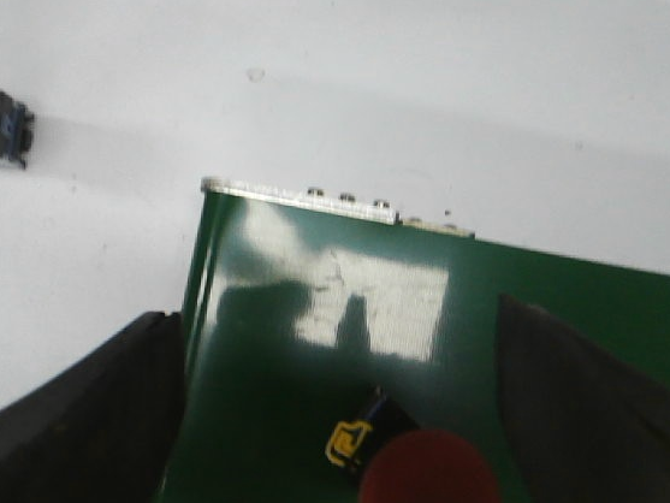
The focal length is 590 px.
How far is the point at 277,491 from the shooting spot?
23.0cm

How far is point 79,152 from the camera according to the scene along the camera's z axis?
0.988 feet

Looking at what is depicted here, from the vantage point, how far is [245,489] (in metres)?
0.229

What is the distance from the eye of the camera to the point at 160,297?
0.976 feet

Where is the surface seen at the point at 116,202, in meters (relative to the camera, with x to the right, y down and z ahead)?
(-0.111, -0.025, 0.300)

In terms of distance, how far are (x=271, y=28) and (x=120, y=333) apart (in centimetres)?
25.2

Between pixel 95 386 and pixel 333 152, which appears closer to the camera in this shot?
pixel 95 386

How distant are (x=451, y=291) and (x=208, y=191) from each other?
10.7 centimetres

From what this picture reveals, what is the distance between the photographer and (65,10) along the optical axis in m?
0.307

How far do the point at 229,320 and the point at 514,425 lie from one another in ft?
0.458

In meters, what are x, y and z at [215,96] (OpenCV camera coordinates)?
(-0.063, -0.082, 0.309)

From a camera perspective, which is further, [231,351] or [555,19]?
[555,19]

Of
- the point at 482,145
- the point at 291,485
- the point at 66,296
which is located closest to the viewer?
the point at 291,485

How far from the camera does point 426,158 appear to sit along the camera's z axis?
0.315 m

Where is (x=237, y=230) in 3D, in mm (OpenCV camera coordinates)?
(-39, -8, 235)

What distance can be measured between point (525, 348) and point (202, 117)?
0.239 metres

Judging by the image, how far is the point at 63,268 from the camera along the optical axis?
295 millimetres

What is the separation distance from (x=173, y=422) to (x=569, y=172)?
270 millimetres

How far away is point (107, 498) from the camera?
8.9 centimetres

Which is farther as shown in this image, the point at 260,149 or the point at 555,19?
the point at 555,19

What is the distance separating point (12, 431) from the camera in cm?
7.4

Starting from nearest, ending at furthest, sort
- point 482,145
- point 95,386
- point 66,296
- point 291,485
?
point 95,386, point 291,485, point 66,296, point 482,145

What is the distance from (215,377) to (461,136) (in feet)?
0.595
